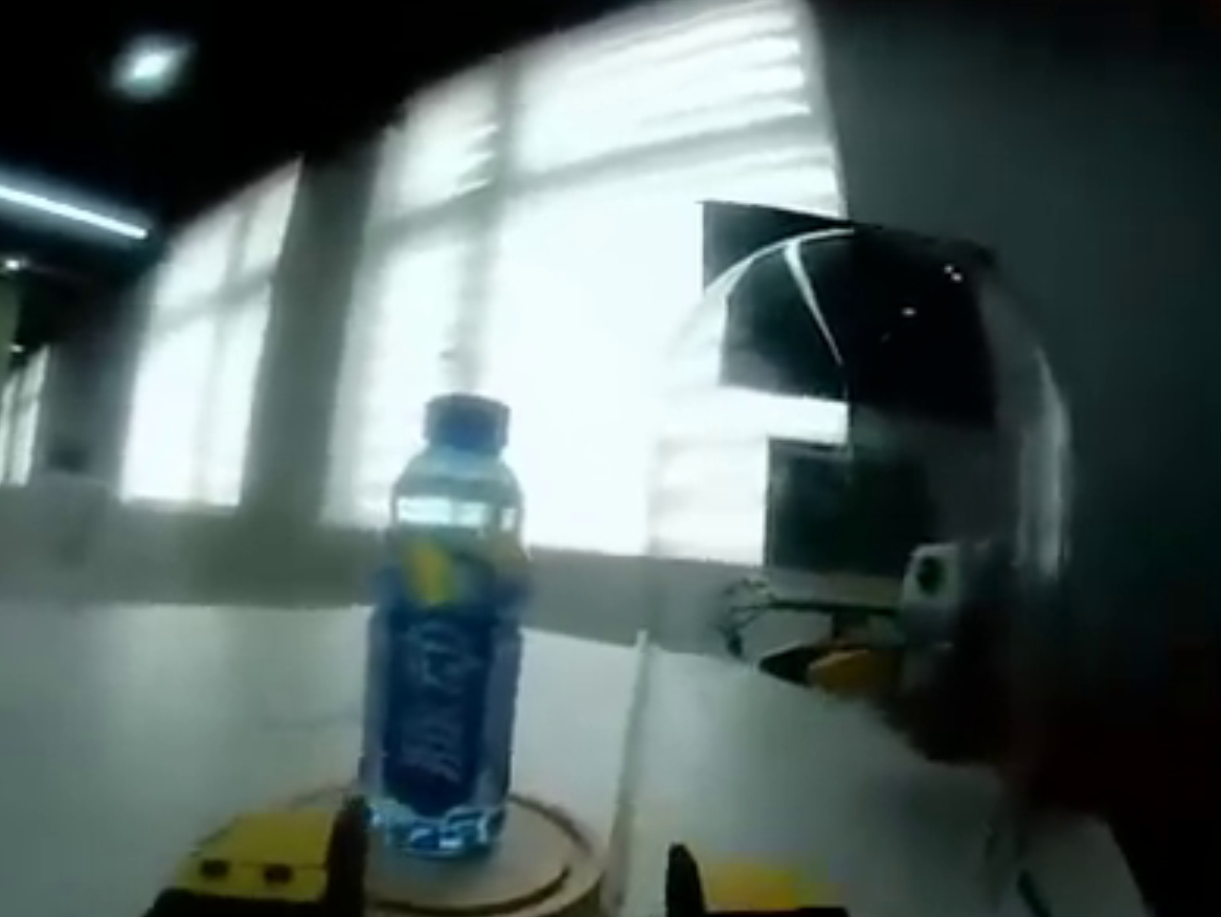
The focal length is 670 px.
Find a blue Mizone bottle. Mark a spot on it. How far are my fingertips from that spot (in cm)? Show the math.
Where the fingertips would meet: pixel (506, 793), depth ≈ 12.4 cm
Blue Mizone bottle: pixel (456, 573), depth ≈ 27.7 cm
Ahead = object depth - fingertip depth = 27.7 - 12.4 = 15.3 cm
Right of the fingertips ≈ -2.4 cm
Down from the fingertips ≈ -3.5 cm
Distance = √(ahead² + right² + down²) = √(15.3² + (-2.4)² + (-3.5)²) = 15.9 cm
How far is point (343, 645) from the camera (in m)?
0.918
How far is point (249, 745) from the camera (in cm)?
44.6
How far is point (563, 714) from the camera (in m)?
0.665
